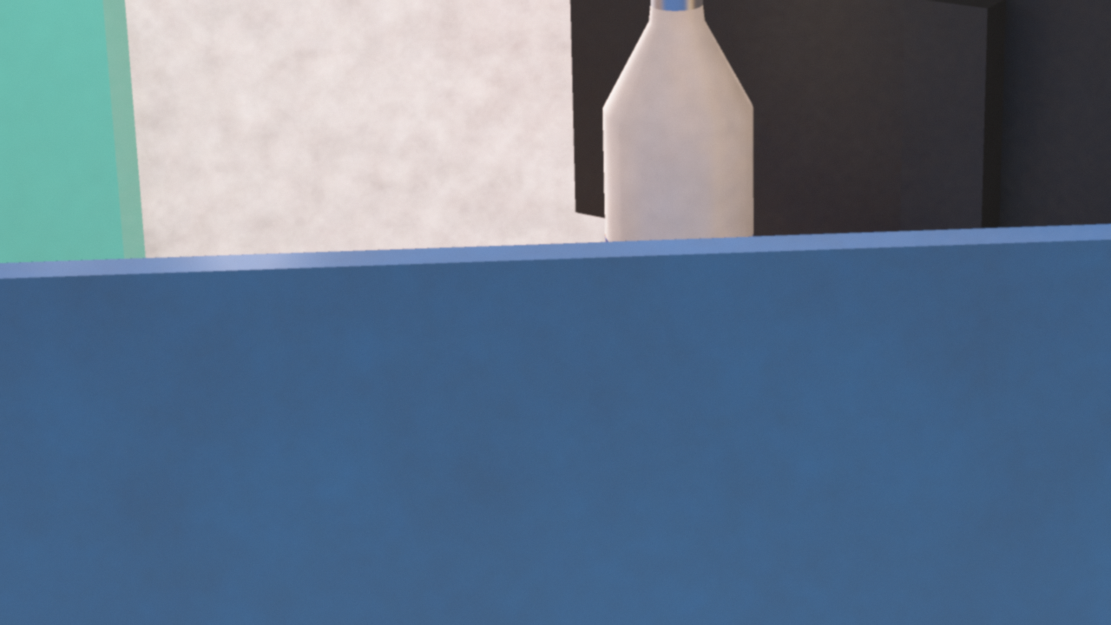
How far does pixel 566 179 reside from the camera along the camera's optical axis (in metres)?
4.419

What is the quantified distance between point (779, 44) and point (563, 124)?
2.578m

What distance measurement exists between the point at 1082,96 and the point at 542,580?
0.595 meters

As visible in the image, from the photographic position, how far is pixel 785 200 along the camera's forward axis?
1.850 m

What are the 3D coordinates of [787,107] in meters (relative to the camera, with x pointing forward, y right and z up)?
(1.827, 0.148, 0.131)

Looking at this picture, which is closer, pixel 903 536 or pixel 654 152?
pixel 903 536

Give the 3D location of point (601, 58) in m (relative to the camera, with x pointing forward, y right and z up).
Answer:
(1.898, 0.031, 0.168)

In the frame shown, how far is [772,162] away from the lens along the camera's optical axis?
6.057ft

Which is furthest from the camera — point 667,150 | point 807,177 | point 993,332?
point 807,177

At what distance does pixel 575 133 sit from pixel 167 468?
2.405 feet

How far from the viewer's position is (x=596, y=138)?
1.921 metres

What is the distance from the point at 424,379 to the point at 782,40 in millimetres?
645

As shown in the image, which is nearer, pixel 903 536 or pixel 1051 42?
pixel 903 536

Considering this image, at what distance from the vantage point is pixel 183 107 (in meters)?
4.286

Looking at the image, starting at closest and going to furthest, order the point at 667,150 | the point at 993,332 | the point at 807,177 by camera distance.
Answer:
the point at 993,332
the point at 667,150
the point at 807,177

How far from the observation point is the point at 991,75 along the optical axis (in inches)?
67.56

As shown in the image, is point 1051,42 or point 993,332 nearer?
point 993,332

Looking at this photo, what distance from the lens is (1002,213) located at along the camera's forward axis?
5.779 feet

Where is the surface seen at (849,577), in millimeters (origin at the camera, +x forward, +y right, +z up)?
(1274, 131, -118)

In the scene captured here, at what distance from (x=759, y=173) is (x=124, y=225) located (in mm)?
1962

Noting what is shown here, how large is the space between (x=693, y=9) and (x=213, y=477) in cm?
52.5

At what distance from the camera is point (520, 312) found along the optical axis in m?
1.225

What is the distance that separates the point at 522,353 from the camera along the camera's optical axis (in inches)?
48.49
